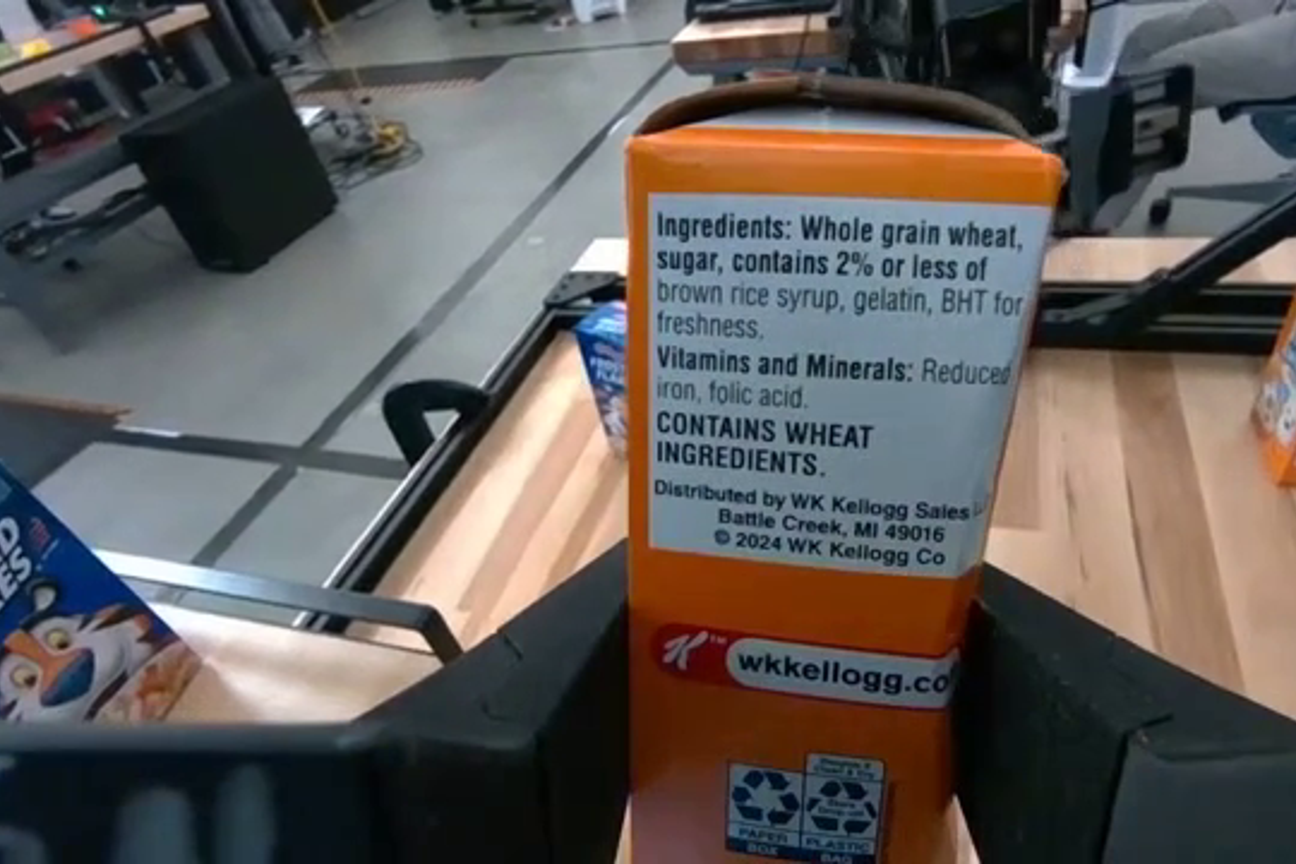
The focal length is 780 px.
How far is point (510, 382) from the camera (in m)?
0.703
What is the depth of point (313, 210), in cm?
350.4
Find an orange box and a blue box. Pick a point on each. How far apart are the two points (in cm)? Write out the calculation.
Orange box: pixel (841, 226), depth: about 7.0 cm
Blue box: pixel (601, 332), depth: about 53.1 cm
Offset in the image plane: about 10.6 cm
Depth offset = 53.1 - 7.0 = 46.1 cm
Straight-line distance = sqrt(offset in the image plane^2 + depth offset^2) = sqrt(10.6^2 + 46.1^2) = 47.3 cm
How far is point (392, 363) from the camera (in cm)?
249.2
